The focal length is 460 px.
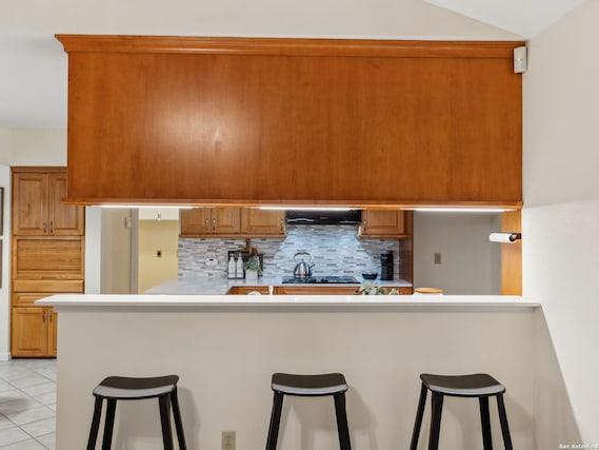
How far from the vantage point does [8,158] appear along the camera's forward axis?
5001 millimetres

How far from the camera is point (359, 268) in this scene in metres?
5.42

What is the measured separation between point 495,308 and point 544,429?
2.07 ft

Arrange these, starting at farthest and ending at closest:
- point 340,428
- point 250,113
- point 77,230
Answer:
point 77,230, point 250,113, point 340,428

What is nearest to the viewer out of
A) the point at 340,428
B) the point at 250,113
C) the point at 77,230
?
the point at 340,428

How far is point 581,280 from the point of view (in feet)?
6.57

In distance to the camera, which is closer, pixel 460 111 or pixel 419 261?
pixel 460 111

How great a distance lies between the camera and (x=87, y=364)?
93.2 inches

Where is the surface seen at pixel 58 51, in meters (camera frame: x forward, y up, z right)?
(2.63, 0.98, -1.35)

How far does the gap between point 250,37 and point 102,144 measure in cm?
95

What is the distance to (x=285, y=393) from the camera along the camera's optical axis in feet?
6.62

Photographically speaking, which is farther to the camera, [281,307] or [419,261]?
[419,261]

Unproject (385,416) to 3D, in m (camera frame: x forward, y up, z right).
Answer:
(2.36, -0.99, 0.44)

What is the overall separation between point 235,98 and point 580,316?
1966 millimetres

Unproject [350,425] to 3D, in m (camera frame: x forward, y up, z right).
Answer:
(2.37, -1.03, 0.26)

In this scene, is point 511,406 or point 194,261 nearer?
point 511,406

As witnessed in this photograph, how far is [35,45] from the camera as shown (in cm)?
256

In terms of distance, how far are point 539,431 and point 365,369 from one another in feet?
3.06

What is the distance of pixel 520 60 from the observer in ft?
7.90

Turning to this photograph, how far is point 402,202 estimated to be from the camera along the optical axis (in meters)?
2.43

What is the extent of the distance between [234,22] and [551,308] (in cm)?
215

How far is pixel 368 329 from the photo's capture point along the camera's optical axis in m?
2.39

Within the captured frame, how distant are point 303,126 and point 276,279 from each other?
9.97 feet
